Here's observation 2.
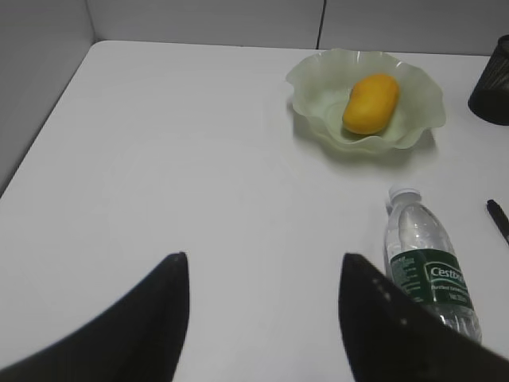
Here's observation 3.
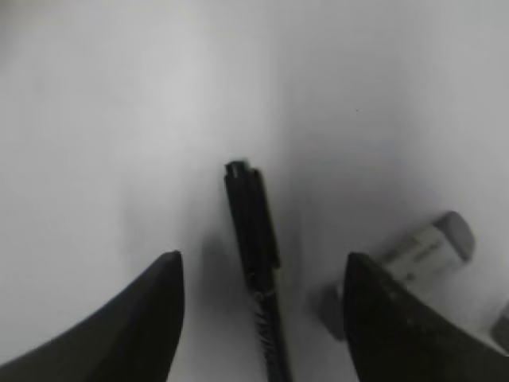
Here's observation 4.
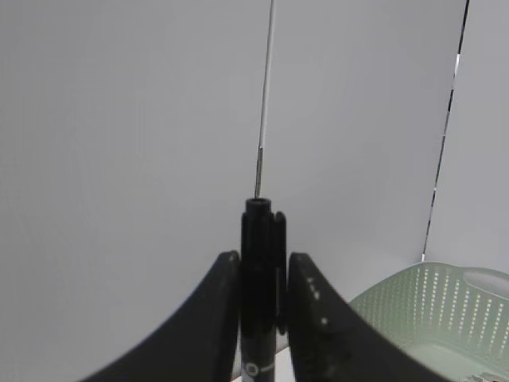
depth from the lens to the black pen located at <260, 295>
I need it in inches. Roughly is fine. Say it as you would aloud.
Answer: Four inches
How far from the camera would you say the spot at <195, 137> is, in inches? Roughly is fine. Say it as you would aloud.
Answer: Eleven inches
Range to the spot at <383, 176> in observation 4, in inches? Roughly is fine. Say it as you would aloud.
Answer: Nineteen inches
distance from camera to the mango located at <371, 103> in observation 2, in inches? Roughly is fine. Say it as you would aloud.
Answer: Twenty inches
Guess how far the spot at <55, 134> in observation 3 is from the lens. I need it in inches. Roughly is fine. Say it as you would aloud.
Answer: Six inches
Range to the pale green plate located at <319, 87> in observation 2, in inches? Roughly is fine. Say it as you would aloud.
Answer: Twenty-three inches
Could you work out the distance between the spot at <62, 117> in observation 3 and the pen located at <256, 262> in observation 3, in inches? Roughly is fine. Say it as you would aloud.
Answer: Four inches
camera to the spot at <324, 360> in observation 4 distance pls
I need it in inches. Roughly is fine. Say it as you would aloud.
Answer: Three inches
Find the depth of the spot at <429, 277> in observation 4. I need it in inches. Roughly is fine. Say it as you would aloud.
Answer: Sixteen inches
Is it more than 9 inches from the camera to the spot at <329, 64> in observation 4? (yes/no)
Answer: Yes
